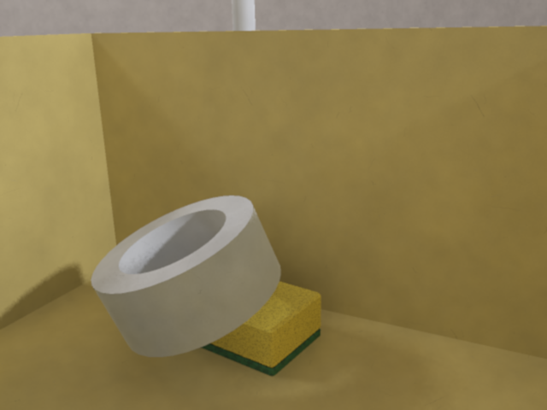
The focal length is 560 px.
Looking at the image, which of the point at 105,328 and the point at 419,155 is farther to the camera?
the point at 105,328

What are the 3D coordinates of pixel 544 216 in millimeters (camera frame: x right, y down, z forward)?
(173, 7, 354)

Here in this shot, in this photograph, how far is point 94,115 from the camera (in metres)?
0.493

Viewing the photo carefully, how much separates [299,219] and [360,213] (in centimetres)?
5.1

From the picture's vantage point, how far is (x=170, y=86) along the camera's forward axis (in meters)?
0.457

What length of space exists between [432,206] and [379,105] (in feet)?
0.259

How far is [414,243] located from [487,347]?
0.293ft

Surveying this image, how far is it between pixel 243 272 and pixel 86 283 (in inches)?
9.33

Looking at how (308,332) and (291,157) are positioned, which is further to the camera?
(291,157)

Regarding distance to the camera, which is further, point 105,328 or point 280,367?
point 105,328

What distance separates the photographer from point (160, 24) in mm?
2786

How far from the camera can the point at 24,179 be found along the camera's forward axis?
436 millimetres

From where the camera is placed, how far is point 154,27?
2.779 meters

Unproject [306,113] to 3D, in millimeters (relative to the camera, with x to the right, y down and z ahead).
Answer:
(24, -67, 408)

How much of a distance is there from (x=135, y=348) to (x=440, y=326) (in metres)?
0.218

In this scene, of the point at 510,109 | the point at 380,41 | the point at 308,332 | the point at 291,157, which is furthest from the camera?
the point at 291,157

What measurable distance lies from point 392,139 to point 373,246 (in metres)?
0.082

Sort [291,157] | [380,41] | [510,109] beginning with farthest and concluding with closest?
1. [291,157]
2. [380,41]
3. [510,109]

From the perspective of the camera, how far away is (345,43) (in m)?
0.380

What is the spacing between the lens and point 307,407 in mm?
338

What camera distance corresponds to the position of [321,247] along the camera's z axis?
43.5cm

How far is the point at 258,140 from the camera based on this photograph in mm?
433

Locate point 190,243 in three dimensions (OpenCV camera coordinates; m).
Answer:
(-0.061, 0.028, 0.406)
